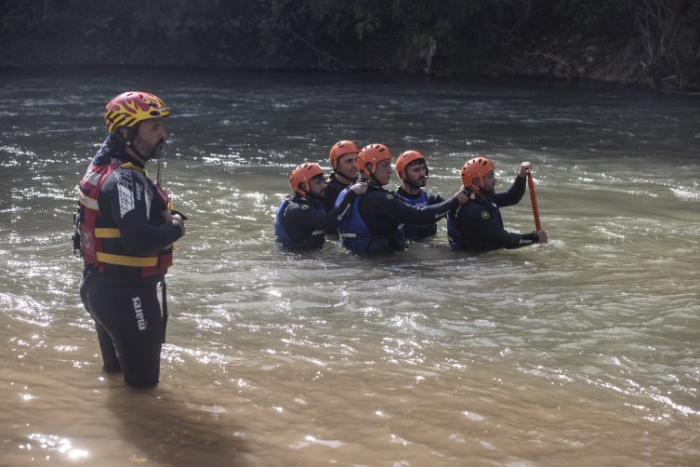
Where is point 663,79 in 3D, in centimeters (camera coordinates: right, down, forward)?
(1214, -596, 2538)

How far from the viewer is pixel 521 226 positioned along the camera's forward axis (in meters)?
9.17

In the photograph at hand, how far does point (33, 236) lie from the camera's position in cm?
822

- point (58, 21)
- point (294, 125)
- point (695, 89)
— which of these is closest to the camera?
point (294, 125)

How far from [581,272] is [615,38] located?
29.1 meters

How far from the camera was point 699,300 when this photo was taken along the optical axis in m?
5.72

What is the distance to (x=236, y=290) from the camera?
6.33 meters

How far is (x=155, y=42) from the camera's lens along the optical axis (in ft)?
127

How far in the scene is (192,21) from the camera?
35.8 m

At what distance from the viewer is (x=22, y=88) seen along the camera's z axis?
2548cm

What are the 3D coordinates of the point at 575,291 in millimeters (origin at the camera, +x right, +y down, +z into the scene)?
(2108, 542, 6113)

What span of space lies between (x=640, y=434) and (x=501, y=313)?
6.76ft

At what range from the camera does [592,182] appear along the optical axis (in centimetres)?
1162

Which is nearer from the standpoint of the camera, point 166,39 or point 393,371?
point 393,371

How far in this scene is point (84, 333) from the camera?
5.07 meters

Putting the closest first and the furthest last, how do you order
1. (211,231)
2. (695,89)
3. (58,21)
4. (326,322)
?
1. (326,322)
2. (211,231)
3. (695,89)
4. (58,21)

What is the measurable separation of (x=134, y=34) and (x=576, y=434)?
37.4m

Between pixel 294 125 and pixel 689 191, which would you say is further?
pixel 294 125

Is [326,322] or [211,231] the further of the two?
[211,231]

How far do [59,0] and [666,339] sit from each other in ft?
132

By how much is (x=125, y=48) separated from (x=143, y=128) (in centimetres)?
3769

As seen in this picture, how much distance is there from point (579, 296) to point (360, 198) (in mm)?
2575

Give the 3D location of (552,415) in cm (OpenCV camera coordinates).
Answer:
(118, 106, 383)
